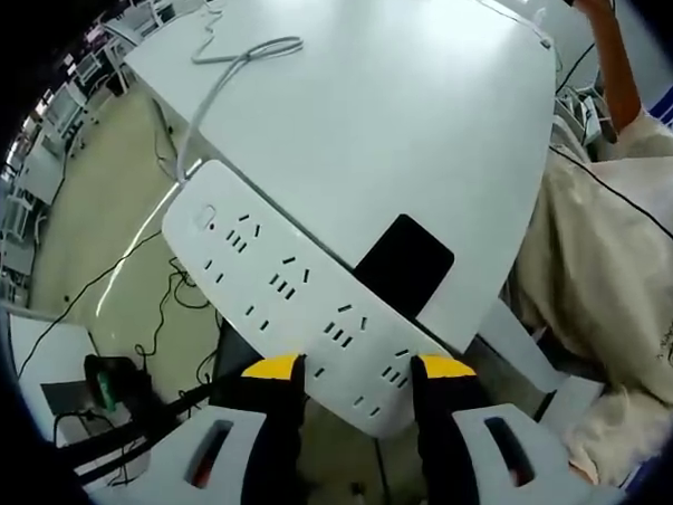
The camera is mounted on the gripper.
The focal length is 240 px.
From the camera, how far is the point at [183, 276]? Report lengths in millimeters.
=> Estimated at 887 mm.
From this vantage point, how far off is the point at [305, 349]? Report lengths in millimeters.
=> It's 125 mm away.
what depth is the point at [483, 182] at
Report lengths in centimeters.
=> Approximately 16.3 cm.
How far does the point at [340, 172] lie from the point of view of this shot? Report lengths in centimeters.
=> Close to 16.2 cm.
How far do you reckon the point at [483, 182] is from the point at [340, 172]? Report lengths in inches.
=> 4.7 in or so.
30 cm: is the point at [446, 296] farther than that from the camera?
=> No
